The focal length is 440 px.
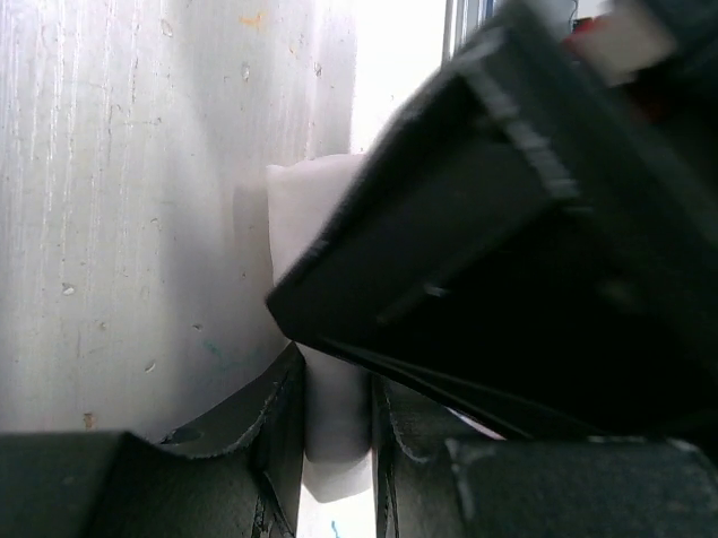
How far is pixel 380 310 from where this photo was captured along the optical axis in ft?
0.291

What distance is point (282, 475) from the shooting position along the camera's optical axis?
0.306ft

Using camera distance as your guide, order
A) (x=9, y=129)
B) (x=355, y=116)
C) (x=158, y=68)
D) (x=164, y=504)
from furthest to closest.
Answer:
(x=355, y=116) > (x=158, y=68) > (x=9, y=129) > (x=164, y=504)

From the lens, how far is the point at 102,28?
8.6 centimetres

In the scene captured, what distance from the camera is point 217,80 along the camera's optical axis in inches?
4.36

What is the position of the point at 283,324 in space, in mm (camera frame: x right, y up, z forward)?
(-19, -14, 108)

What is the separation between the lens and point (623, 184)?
48 millimetres

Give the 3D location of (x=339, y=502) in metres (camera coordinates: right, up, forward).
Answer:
(-0.008, -0.098, 0.183)

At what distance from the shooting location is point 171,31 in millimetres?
99

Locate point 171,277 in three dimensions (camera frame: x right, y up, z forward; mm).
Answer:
(-44, -2, 104)

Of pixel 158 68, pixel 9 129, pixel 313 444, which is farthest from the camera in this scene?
pixel 313 444

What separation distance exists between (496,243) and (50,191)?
0.260 ft

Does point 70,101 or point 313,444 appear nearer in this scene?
point 70,101

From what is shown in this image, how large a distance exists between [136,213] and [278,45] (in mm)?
68

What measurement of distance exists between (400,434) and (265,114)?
96mm

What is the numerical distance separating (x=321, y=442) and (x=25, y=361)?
7.6 centimetres

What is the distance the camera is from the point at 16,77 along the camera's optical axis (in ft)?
0.245

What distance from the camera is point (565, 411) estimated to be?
0.231 feet

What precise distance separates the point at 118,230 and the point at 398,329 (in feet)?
0.202

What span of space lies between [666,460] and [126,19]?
11.2 cm

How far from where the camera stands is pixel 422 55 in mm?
218

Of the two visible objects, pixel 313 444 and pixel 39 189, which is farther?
pixel 313 444

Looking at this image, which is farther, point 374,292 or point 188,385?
point 188,385
